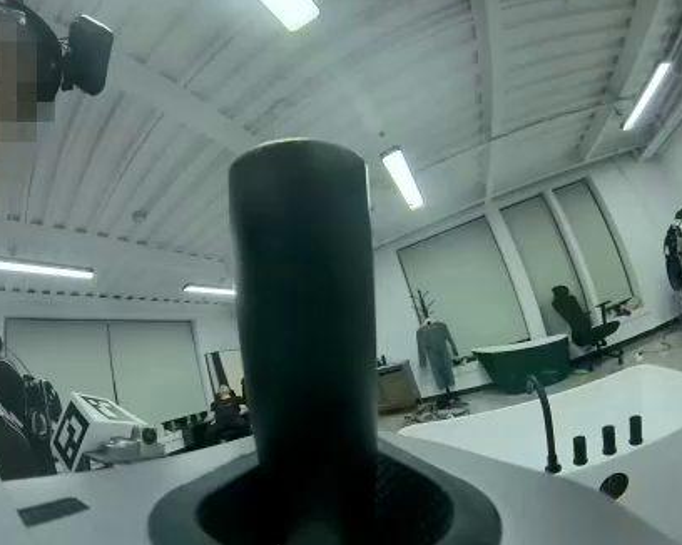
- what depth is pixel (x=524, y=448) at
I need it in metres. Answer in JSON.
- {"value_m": 0.939}
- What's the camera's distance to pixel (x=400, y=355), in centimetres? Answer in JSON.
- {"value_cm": 381.8}
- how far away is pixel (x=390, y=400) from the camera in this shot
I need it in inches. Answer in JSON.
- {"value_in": 130.1}
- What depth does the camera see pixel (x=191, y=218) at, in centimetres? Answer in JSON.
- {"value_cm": 245.0}
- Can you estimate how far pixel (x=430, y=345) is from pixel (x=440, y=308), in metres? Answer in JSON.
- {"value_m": 0.704}
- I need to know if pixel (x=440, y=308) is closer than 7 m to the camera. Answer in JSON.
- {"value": true}
